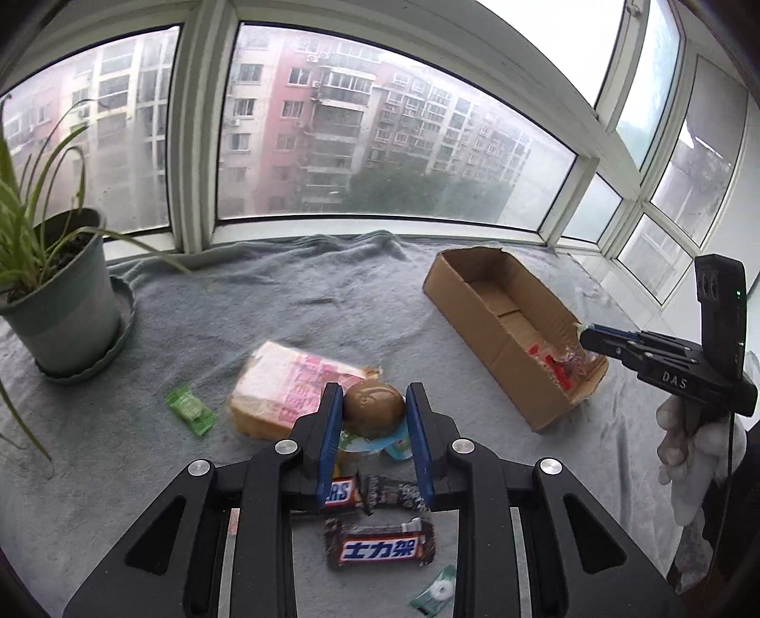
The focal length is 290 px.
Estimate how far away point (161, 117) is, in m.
0.211
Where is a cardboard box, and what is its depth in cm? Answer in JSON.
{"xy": [489, 282], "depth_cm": 46.2}
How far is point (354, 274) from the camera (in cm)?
38.2
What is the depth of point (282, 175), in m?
0.357
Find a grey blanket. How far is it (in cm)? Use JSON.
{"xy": [349, 301], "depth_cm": 34.4}
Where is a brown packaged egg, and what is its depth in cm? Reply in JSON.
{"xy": [373, 406], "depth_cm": 12.0}
